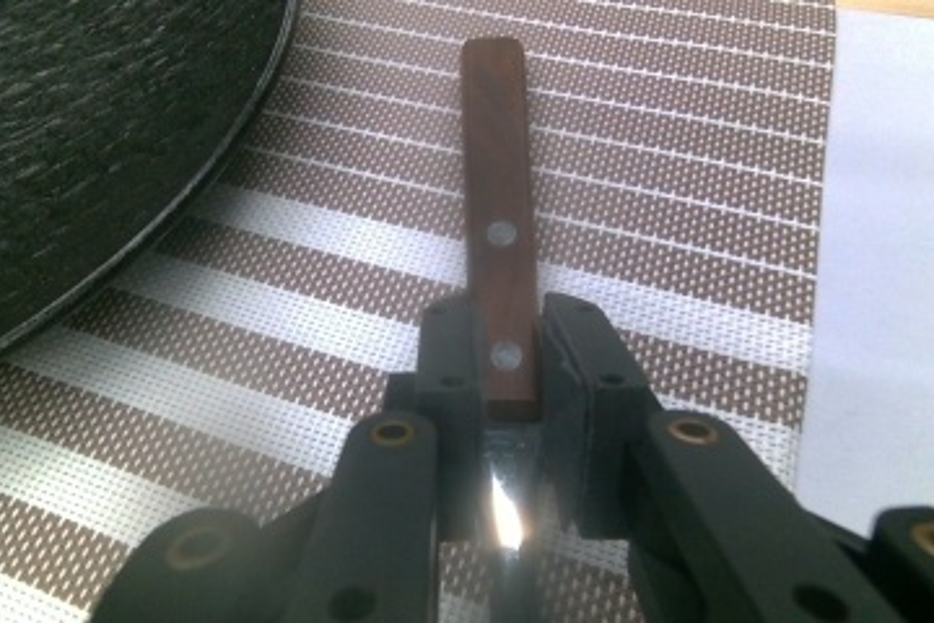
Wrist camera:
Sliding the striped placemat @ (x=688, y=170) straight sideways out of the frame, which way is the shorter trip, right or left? right
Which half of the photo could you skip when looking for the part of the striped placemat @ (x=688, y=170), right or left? left
